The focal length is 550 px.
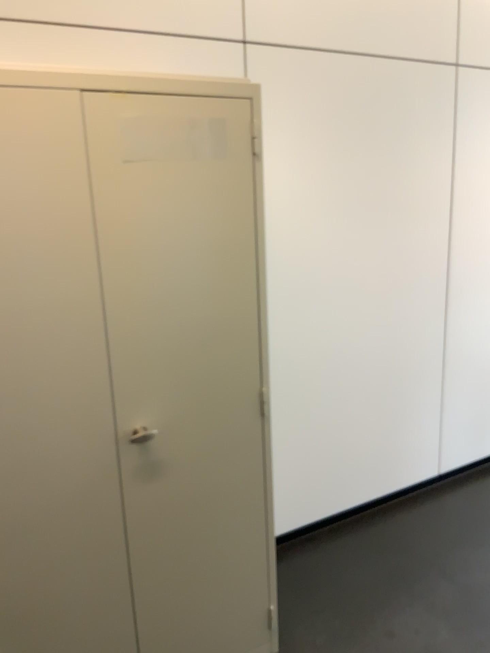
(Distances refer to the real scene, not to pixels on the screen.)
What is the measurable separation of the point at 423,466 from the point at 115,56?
2.45 meters

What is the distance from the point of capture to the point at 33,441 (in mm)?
1417

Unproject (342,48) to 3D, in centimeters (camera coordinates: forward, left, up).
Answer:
(225, -40, 110)

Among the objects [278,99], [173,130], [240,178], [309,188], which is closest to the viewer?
[173,130]

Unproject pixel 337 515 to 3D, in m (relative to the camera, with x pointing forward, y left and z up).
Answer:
(2.71, -0.46, -0.96)

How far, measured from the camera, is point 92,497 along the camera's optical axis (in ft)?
5.00

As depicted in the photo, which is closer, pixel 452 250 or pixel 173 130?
pixel 173 130

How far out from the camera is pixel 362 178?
2.41 m

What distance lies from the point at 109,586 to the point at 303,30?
2073mm

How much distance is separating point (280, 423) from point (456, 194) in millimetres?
1414

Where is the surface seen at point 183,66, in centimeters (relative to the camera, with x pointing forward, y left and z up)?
(192, 21, 88)

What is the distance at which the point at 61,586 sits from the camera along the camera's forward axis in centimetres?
153

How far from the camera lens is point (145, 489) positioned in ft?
5.25

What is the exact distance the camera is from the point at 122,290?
1462mm

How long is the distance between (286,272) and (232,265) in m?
0.72

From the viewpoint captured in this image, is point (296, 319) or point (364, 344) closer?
point (296, 319)

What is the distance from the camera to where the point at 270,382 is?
7.72 feet

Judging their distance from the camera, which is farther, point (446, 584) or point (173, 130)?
point (446, 584)

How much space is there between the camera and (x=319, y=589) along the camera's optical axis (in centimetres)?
226

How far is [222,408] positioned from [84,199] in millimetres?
725

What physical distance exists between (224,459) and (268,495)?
1.00 feet

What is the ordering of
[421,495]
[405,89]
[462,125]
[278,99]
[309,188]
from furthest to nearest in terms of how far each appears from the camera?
[421,495] → [462,125] → [405,89] → [309,188] → [278,99]

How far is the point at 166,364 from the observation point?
1.56m
